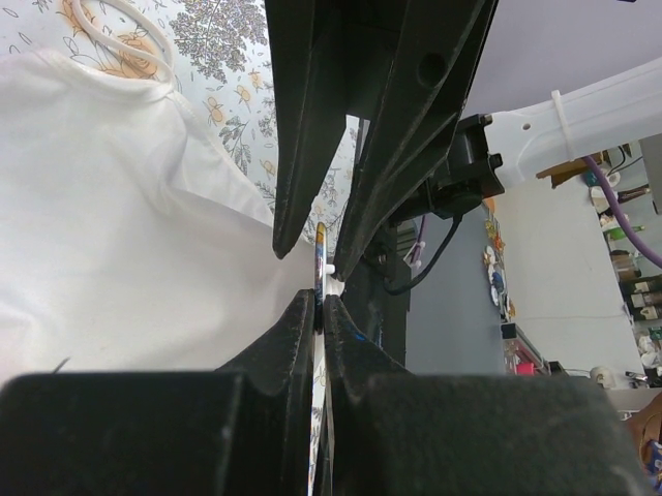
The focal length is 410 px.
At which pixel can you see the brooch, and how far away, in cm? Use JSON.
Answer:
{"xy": [320, 248], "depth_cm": 14.2}

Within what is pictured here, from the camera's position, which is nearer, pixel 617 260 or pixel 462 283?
pixel 462 283

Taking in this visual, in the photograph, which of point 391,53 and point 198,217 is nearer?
point 391,53

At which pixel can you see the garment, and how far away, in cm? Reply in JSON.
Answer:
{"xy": [124, 227], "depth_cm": 23.4}

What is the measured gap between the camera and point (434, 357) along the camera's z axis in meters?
0.524

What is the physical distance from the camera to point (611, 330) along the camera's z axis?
1972mm

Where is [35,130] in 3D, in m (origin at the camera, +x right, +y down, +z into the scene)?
(-0.149, -0.063, 0.208)

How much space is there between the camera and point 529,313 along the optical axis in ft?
7.241

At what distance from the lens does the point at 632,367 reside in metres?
1.870

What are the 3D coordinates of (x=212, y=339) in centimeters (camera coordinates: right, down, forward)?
(-7.1, 5.7, 26.2)

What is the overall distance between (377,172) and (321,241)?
0.031 m

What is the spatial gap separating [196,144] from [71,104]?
3.38 inches

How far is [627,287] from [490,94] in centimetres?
205.2

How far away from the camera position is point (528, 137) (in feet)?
1.233

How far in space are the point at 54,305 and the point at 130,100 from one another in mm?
134

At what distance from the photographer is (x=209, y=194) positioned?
293mm

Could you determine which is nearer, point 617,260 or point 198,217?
point 198,217

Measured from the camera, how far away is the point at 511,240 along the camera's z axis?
2.420 metres

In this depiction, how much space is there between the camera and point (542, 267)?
2260 mm
